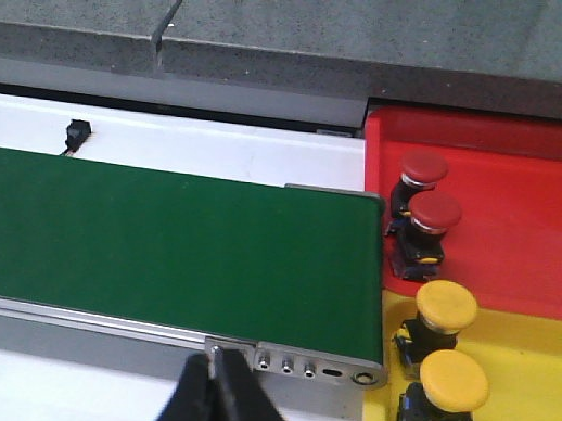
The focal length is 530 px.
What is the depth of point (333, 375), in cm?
33.1
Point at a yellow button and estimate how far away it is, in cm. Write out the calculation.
Location: (455, 380)
Edge pixels: (421, 380), (487, 380)
Span in the image = 487 − 421 = 66 px
Real span ≈ 3.6 cm
Distance from the camera = focal length × real span ÷ span in the image = 530 × 3.6 ÷ 66 = 28.9 cm
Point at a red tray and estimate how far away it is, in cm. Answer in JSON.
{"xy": [502, 250], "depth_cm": 46.8}
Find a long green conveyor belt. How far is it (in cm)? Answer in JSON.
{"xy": [230, 259], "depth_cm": 38.0}
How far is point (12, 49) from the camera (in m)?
0.59
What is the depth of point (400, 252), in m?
0.43
